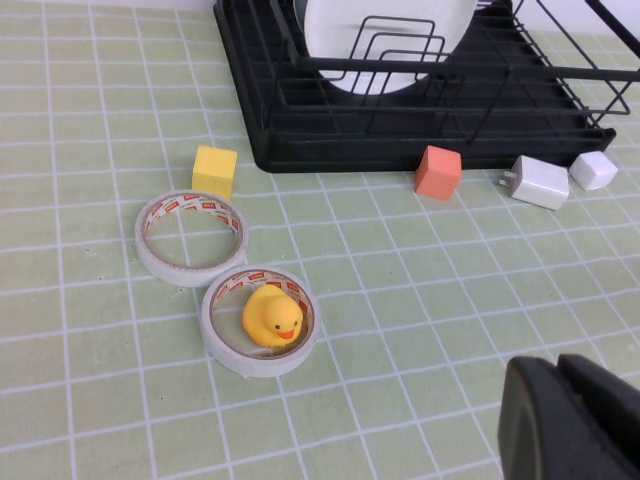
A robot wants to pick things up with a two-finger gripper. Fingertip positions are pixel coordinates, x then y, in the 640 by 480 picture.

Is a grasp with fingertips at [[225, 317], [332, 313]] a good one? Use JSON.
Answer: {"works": true}

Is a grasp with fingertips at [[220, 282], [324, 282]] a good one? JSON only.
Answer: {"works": false, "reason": "finger_hits_object"}

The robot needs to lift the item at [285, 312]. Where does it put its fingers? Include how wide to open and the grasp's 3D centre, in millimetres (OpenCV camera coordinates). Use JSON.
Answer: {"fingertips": [[229, 310], [331, 338]], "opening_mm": 83, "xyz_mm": [-29, 60, 477]}

